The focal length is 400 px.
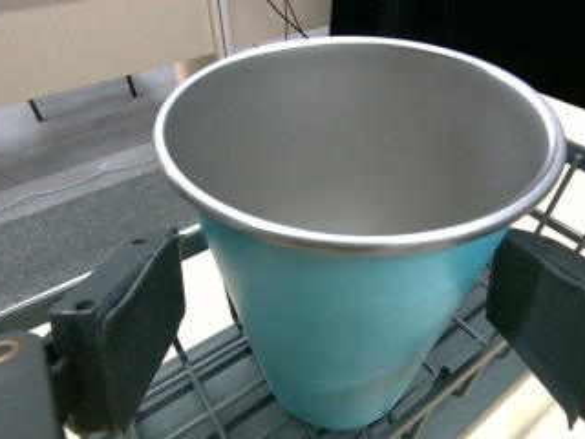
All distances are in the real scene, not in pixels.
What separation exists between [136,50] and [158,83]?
73.2 cm

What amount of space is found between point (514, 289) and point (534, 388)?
157 mm

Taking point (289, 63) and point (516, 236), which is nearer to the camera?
point (516, 236)

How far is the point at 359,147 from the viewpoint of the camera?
0.460 feet

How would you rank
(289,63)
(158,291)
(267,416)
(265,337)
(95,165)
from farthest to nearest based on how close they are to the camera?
(95,165), (267,416), (289,63), (265,337), (158,291)

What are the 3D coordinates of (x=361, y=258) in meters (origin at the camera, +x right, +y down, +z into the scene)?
(0.010, 0.006, 0.060)

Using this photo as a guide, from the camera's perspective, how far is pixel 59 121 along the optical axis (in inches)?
71.02

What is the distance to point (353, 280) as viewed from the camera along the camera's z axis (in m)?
0.069

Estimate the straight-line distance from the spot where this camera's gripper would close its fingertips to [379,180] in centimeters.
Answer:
4.1

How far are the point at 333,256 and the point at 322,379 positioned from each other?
59 mm

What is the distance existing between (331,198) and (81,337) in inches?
4.01

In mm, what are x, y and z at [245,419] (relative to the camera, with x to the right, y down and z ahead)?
(-20, 84, 167)

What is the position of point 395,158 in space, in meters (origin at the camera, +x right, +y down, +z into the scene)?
(0.036, -0.021, 0.136)

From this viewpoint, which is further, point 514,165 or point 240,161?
point 240,161

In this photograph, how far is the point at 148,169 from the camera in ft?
4.949

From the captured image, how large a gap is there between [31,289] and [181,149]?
122.1 cm

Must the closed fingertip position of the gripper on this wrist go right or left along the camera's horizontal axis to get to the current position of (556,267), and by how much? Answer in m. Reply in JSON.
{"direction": "right", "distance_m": 0.039}

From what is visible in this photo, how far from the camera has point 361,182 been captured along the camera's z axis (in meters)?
0.145

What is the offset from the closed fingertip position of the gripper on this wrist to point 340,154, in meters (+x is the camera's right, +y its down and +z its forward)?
(0.005, -0.031, 0.029)

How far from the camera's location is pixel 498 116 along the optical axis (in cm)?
10.0

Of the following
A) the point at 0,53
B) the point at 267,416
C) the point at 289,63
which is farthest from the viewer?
the point at 0,53

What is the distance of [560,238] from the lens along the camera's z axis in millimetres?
278

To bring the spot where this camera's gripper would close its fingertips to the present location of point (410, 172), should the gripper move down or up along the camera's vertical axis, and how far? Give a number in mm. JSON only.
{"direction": "up", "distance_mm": 23}

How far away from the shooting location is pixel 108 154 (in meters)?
1.595

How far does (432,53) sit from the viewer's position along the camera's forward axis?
0.375 ft

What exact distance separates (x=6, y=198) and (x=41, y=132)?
459mm

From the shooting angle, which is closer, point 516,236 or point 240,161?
point 516,236
